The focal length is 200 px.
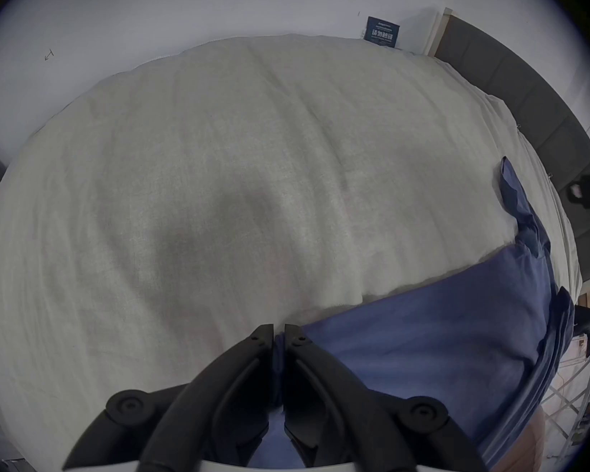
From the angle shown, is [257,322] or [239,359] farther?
[257,322]

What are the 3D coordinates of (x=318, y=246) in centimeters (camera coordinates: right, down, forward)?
(1.7, 0.8, 15.0)

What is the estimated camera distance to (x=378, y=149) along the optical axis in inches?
7.89

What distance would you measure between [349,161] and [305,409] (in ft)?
0.64

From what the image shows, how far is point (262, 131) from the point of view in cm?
19.5

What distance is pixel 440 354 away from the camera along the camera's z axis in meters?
0.12

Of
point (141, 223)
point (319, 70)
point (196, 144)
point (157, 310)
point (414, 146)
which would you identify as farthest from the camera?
point (319, 70)

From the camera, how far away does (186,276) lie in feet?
0.43

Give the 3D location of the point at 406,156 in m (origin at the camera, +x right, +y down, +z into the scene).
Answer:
(0.130, -0.092, 0.203)

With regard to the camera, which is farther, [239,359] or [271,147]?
[271,147]

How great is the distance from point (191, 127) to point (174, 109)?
0.07 metres

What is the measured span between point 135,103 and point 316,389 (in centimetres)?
43.6

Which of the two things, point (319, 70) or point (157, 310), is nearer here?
point (157, 310)

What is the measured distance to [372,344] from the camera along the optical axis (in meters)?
0.13

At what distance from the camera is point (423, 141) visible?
0.22 meters

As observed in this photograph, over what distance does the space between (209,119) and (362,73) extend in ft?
1.02

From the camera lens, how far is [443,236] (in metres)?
0.17

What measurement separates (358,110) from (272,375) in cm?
29.3

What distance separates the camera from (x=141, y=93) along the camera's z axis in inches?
9.65

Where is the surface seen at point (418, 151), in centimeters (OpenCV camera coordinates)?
(15.3, -10.5, 21.0)

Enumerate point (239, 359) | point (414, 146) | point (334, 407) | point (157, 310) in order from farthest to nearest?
point (414, 146) > point (157, 310) > point (239, 359) > point (334, 407)

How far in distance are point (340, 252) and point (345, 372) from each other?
95 millimetres

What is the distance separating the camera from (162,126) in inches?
7.75
